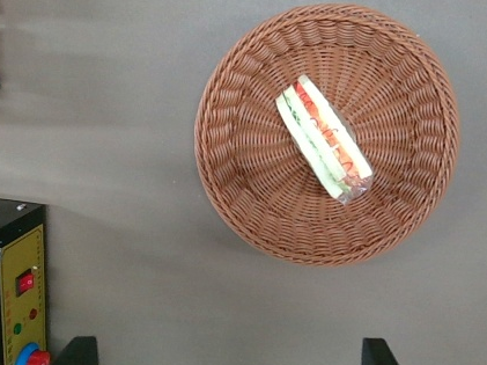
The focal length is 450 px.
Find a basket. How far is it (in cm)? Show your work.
Pixel: (242, 148)
Edge pixels: (194, 134), (458, 134)
Apparent size = 458 − 194 = 264 px
True size ≈ 29.1 cm
Distance from the camera = focal length × true size ÷ apparent size = 450 × 29.1 ÷ 264 = 49.6 cm
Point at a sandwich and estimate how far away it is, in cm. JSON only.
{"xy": [324, 140], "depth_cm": 46.0}
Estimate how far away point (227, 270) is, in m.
0.61
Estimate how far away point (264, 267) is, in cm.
60.4
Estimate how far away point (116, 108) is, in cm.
55.7
